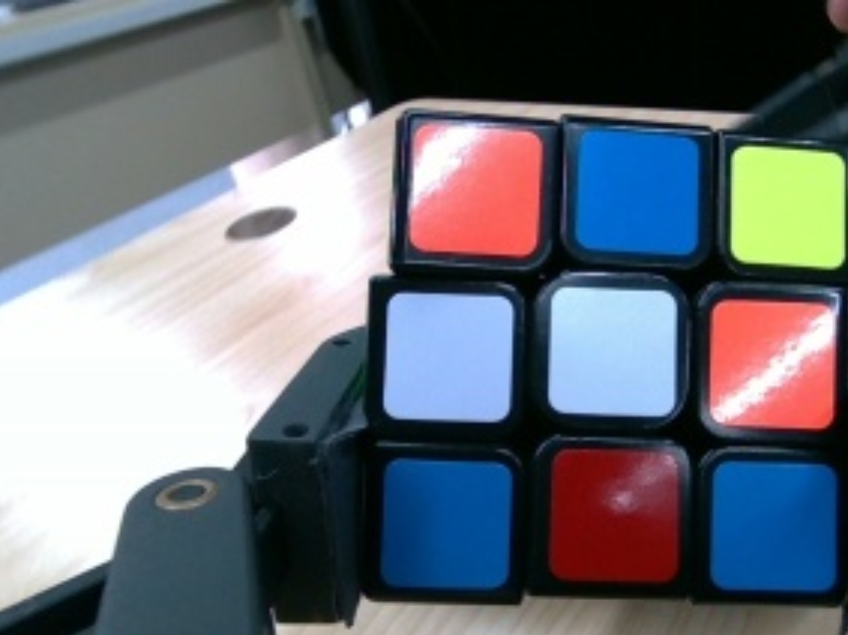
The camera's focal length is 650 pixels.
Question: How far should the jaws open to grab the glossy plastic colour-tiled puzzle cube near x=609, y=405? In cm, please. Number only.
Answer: 6

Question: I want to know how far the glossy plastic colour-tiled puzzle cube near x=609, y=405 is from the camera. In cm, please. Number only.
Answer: 8

